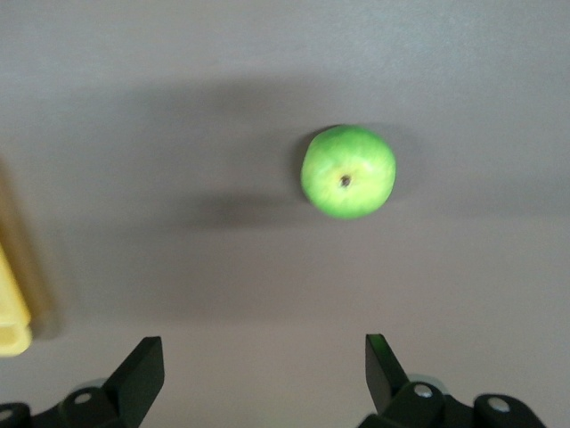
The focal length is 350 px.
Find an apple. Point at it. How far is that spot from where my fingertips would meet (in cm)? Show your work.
Where the fingertips would meet: pixel (264, 341), depth ~ 16.4 cm
Apple: pixel (348, 171), depth ~ 26.8 cm
Forward = object depth - fingertip depth = 26.8 - 16.4 = 10.4 cm
Right of the fingertips ~ 5.9 cm
Down from the fingertips ~ -9.4 cm
Total distance = sqrt(forward**2 + right**2 + down**2) = sqrt(10.4**2 + 5.9**2 + (-9.4)**2) = 15.2 cm
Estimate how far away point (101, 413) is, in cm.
9.5
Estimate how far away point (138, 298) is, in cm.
41.2
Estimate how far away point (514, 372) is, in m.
0.411
